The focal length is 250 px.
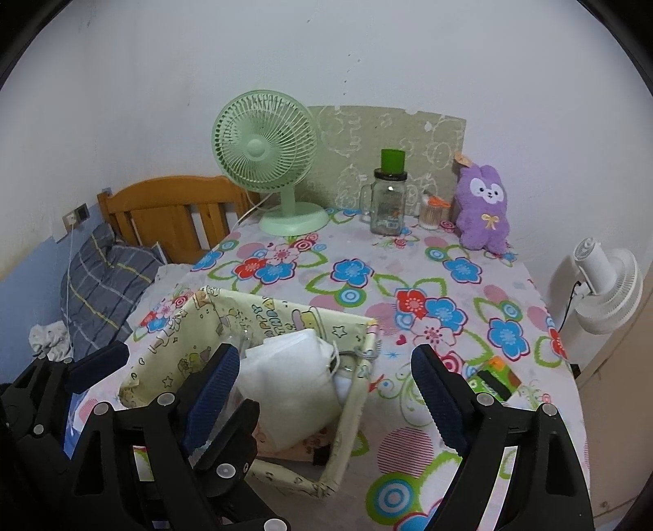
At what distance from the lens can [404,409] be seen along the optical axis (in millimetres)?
237

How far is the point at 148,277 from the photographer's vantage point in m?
0.76

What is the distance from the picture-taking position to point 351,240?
20.70 inches

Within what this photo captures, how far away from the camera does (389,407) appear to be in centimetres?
24.1

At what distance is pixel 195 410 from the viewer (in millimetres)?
67

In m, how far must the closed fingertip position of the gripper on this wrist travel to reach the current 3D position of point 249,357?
0.07

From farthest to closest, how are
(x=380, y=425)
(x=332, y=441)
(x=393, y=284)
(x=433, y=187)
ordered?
(x=433, y=187) → (x=393, y=284) → (x=380, y=425) → (x=332, y=441)

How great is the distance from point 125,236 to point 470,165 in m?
1.42

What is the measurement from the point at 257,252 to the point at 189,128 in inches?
20.62

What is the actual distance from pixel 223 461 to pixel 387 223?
511 mm

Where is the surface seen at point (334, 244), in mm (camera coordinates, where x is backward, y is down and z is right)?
(-514, -72, 21)

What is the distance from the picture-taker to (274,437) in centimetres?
17.0

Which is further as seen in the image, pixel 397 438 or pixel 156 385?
pixel 397 438

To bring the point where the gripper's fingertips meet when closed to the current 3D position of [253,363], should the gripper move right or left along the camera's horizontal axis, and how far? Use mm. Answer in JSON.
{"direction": "left", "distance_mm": 52}

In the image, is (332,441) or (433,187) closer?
(332,441)

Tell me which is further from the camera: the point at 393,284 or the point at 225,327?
the point at 393,284

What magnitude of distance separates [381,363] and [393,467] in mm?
130

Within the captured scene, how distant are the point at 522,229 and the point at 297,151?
642 mm

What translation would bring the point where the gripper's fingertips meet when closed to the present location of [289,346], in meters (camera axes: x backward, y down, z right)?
(-0.049, 0.012, -0.027)

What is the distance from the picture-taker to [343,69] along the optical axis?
446 millimetres

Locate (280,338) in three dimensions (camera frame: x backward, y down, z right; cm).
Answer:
(-18.4, 4.4, -3.3)

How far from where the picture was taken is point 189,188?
70.7cm

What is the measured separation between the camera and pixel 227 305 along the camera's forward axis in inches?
10.26

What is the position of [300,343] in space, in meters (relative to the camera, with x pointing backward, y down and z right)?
(-0.181, 0.047, -0.017)

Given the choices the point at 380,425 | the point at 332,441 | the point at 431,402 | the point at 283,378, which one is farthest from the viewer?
the point at 380,425

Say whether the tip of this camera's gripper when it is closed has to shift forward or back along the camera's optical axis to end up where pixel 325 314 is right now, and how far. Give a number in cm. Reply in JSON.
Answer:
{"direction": "forward", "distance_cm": 9.7}

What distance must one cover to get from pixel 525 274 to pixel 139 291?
112.8cm
